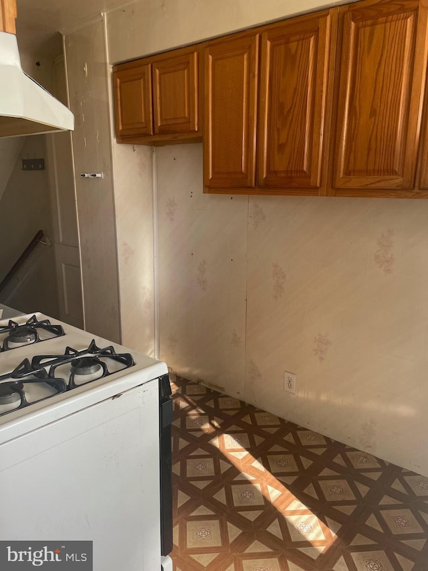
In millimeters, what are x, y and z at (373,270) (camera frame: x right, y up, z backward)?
(748, 69, -2031)

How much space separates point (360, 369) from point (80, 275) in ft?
6.75

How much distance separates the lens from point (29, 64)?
328 cm

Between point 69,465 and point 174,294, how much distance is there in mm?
1998

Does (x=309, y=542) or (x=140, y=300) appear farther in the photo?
(x=140, y=300)

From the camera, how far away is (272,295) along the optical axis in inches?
96.1

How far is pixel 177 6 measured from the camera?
2.19m

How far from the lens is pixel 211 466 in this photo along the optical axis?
6.89ft

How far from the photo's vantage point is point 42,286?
13.1 ft

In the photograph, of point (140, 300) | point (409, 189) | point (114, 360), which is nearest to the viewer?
point (114, 360)

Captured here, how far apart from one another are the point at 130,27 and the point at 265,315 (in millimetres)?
1784

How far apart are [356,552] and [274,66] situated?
1979mm

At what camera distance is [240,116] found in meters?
2.03

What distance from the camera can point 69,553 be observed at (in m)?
1.09

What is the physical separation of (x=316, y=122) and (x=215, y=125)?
0.56 m

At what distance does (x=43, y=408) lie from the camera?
0.99m

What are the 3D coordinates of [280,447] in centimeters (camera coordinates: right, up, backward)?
(34, -84, -225)

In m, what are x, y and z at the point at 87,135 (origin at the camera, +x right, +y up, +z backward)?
(-0.82, 0.97, -2.81)

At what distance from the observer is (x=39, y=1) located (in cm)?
231

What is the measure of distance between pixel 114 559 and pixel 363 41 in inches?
75.3

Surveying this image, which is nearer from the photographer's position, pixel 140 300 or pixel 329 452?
pixel 329 452

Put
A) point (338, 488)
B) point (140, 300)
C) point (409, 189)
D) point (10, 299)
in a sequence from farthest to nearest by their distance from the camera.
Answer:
point (10, 299) → point (140, 300) → point (338, 488) → point (409, 189)

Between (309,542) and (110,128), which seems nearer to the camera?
(309,542)
